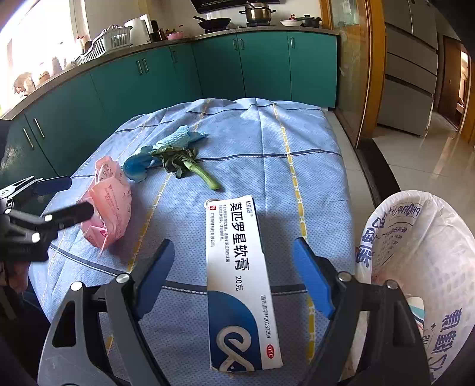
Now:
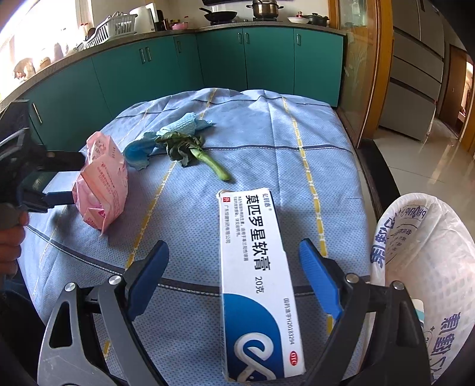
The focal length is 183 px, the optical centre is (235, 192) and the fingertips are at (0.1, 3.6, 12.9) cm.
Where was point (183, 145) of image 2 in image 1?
[176, 158]
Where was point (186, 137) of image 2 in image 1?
[180, 150]
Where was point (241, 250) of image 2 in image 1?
[224, 252]
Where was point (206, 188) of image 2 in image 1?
[197, 198]
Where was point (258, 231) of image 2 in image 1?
[239, 235]
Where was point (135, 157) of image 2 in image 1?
[134, 170]
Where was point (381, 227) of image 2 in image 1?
[368, 228]
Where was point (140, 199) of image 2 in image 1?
[139, 210]
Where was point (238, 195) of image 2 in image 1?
[223, 203]
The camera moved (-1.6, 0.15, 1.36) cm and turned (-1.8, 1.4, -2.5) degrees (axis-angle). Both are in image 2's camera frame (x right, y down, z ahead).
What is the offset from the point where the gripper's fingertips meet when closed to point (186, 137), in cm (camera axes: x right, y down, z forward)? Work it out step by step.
Same point in image 1: (180, 150)
Lens distortion: small
Corrected for the turn = (180, 150) rotated by (1.8, -1.4, 2.5) degrees = (177, 141)
Parallax in x = 177 - 186 = -9 px, too small to triangulate
Depth by eye ≈ 20.8 cm
Right of the camera ≈ -5.9 cm
Down from the camera ≈ -6.6 cm
From the fingertips = (right, down, depth) - fingertips = (-5.9, -6.6, 20.8) - (0.1, 3.6, 12.9) = (-6.0, -10.2, 7.9) cm
Is that point where the fingertips would close? no
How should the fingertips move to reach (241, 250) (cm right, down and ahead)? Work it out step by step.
Same point in image 1: (224, 252)
Lens distortion: small
Corrected for the turn = (224, 252) rotated by (1.8, -1.4, 2.5) degrees = (217, 245)
Parallax in x = 217 - 241 = -24 px
Pixels from centre = 217 - 235 = -18 px
Depth = (focal length * move right - pixels from centre * move ahead) / parallax = (183 * (-1.6) - (-18) * 1.36) / (-24) = (-292.8 - (-24.48)) / (-24) = -268.32 / (-24) = 11.2 cm
Right of the camera = (x - centre x) * depth / focal length = (241 - 235) * 11.2 / 183 = 0.4 cm
Down from the camera = (y - centre y) * depth / focal length = (250 - 192) * 11.2 / 183 = 3.5 cm
From the fingertips = (right, down, depth) - fingertips = (0.4, 3.5, 11.2) - (0.1, 3.6, 12.9) = (0.3, -0.1, -1.7) cm
Is that point where the fingertips would close? yes
